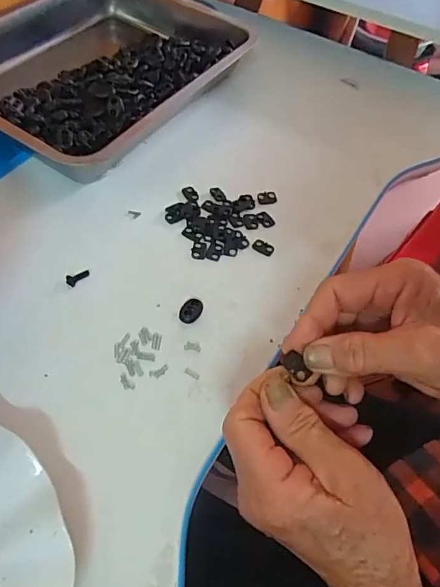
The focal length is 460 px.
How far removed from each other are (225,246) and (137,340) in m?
0.114

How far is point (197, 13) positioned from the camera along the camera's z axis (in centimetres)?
55.3

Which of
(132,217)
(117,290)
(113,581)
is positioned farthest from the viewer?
(132,217)

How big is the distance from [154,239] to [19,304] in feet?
0.392

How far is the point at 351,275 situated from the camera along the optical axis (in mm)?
269

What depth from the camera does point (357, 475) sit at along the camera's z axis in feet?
0.750

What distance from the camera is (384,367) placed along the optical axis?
244 mm

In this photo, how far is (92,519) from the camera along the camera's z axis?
25.8cm

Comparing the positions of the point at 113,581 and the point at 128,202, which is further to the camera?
the point at 128,202

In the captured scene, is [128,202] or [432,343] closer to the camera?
[432,343]

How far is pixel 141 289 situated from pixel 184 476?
14.1 centimetres

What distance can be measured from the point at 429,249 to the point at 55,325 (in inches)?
30.22

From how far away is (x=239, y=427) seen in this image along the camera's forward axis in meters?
0.242

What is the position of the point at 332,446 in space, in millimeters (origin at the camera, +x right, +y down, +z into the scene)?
(56, 76, 234)

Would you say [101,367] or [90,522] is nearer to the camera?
[90,522]

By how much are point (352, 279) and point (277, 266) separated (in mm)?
120

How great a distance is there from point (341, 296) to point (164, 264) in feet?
0.505

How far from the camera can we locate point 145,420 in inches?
11.70

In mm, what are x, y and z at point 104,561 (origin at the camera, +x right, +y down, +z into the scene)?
(-63, 145, 246)

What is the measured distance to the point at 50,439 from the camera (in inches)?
11.05

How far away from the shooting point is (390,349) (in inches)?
9.48

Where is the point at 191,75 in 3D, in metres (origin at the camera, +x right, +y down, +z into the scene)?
(-0.029, -0.224, 0.467)

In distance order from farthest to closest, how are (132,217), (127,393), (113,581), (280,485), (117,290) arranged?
(132,217) > (117,290) > (127,393) > (113,581) > (280,485)
